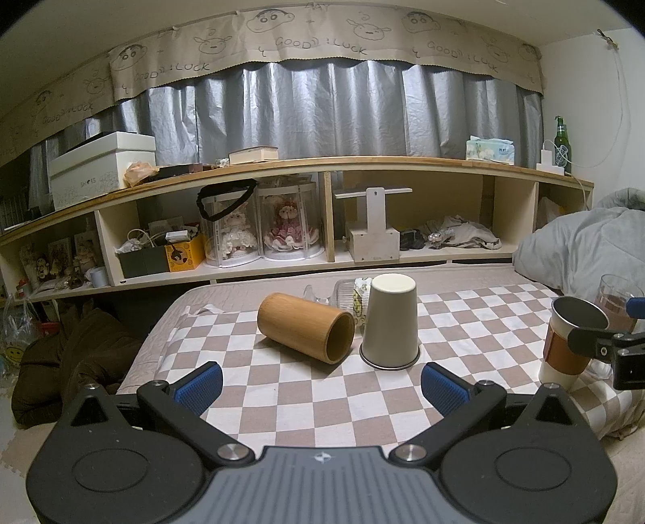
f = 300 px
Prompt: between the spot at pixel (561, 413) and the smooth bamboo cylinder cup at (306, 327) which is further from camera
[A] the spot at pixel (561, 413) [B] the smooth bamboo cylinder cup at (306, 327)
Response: [B]

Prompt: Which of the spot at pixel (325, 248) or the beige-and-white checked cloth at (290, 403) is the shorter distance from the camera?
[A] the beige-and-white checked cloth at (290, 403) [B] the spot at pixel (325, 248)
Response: [A]

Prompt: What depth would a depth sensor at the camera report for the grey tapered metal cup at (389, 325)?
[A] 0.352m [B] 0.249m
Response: [A]

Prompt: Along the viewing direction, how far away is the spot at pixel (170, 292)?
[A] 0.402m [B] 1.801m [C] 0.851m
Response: [C]

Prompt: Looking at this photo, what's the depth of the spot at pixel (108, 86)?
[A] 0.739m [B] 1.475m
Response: [A]

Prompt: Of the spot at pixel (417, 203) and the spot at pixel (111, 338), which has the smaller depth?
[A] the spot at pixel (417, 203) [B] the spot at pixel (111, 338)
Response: [B]

